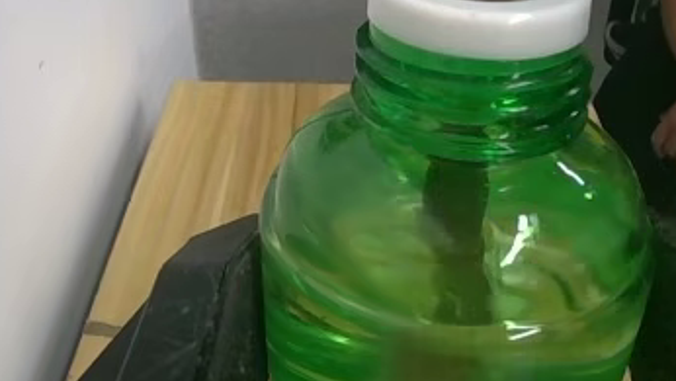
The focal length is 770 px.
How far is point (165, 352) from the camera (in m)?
0.07
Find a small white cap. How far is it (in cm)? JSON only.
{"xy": [540, 24], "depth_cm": 6.6}
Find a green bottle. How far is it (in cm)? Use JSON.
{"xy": [456, 227], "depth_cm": 7.2}
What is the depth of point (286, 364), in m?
0.08
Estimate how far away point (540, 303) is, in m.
0.07
